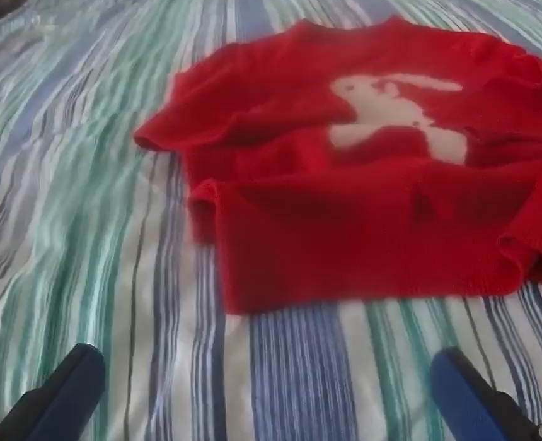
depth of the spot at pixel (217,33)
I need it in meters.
0.529
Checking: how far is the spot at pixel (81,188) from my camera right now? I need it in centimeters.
31.7
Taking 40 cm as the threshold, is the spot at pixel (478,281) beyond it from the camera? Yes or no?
no
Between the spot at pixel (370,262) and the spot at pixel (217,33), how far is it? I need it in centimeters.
44.4
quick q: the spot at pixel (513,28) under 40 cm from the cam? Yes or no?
no
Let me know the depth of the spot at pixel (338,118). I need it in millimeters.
334
